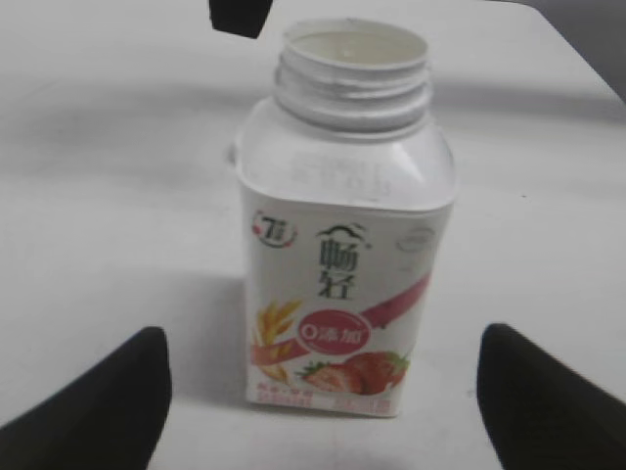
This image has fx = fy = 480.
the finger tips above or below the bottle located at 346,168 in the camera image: below
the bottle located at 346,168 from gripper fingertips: 4.7cm
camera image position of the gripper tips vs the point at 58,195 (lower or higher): lower
